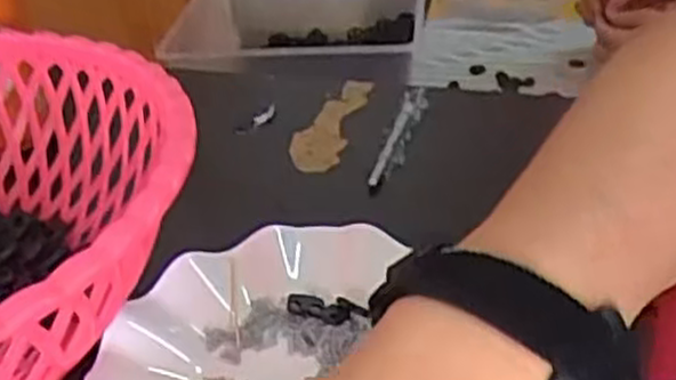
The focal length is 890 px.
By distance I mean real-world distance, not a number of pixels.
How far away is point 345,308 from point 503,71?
767mm

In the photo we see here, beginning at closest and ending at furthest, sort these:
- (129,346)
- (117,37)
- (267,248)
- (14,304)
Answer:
(14,304), (129,346), (267,248), (117,37)

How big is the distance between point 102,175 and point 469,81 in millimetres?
760

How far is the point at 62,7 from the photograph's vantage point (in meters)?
1.153

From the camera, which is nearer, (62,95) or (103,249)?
(103,249)

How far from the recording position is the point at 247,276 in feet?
1.460

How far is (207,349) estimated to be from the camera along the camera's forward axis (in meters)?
0.418

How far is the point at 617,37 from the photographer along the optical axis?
1044 millimetres

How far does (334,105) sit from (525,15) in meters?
0.799

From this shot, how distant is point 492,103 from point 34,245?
12.27 inches

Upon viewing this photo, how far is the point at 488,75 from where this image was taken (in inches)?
45.66

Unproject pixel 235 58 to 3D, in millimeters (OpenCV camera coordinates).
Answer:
(-107, -137, 930)

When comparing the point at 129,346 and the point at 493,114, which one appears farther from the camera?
the point at 493,114

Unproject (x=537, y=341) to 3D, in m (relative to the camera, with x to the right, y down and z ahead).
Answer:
(0.051, 0.039, 0.231)

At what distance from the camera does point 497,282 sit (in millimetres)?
242

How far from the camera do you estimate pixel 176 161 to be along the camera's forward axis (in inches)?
14.65

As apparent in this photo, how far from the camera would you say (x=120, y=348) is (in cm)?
39.9

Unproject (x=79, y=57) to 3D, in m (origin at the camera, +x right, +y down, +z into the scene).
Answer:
(-0.139, -0.071, 0.476)

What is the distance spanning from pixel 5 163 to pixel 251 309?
0.183 meters

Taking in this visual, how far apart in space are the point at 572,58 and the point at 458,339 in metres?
1.011

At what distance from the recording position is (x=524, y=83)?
3.735 ft

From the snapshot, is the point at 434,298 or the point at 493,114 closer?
the point at 434,298

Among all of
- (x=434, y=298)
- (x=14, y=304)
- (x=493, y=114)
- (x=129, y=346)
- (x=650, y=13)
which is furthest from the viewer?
(x=650, y=13)
